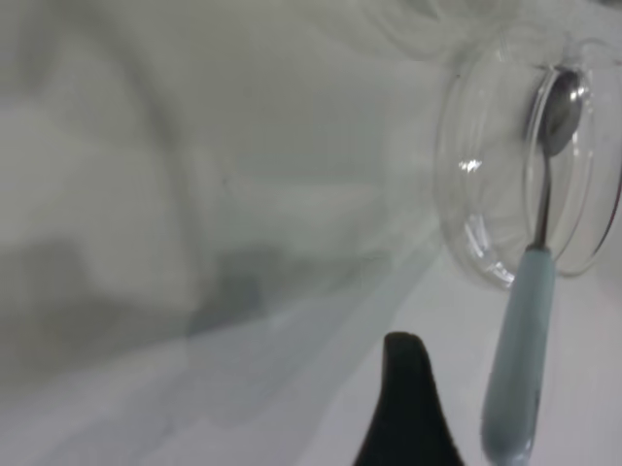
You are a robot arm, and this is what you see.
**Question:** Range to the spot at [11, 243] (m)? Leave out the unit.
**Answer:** 0.099

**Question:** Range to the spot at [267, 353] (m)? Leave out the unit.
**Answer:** 0.143

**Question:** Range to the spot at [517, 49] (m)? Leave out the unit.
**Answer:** 0.197

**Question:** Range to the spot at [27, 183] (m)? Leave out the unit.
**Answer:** 0.100

